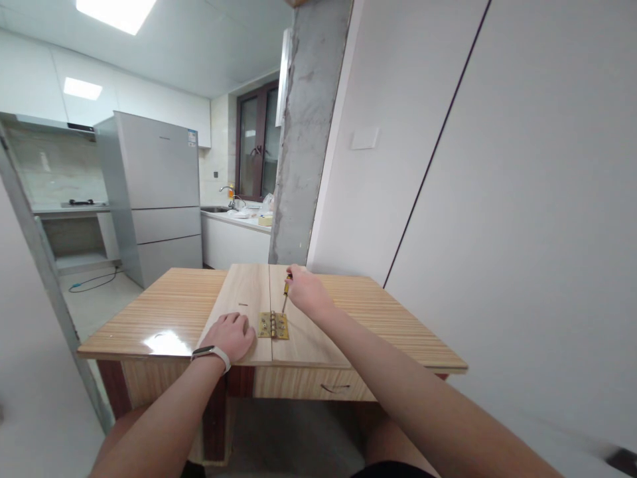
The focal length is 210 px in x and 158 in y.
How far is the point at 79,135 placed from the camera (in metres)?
1.288

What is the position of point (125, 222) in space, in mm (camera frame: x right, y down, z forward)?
(-1501, -172, 1310)

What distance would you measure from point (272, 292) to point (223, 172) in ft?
7.407

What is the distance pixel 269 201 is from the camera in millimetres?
1644

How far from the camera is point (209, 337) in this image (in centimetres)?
41.8

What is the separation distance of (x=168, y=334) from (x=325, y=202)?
892 millimetres

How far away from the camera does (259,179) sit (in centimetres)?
210.0

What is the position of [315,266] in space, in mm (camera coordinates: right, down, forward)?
(-22, 203, 1193)

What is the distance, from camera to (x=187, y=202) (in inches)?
58.40

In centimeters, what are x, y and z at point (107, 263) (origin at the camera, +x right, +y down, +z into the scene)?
(-232.0, 37.1, 181.3)

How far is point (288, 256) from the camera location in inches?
45.98

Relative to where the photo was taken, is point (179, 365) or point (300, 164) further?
point (300, 164)

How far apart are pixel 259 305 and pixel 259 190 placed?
1903 mm

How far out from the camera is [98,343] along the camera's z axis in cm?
38.3

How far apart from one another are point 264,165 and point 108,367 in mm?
2180

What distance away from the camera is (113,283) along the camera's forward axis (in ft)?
5.471

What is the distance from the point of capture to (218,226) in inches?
65.11

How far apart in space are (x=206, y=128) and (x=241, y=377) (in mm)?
2886

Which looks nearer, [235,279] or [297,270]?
[297,270]

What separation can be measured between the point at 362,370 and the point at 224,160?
103.44 inches

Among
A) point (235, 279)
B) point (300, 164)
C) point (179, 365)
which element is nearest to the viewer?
point (179, 365)

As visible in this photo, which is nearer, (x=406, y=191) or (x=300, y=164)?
(x=406, y=191)

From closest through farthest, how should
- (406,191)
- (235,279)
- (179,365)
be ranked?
(179,365) < (235,279) < (406,191)
